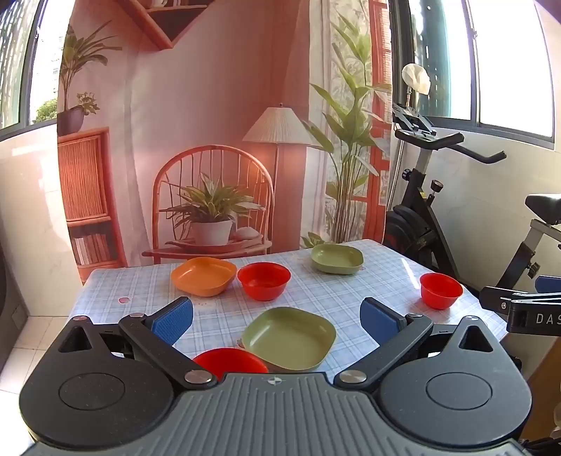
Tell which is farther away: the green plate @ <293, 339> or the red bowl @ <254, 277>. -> the red bowl
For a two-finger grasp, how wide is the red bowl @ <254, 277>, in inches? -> 4.3 inches
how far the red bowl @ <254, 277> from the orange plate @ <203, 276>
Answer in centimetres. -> 13.7 centimetres
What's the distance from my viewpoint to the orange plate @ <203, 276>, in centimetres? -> 64.7 centimetres
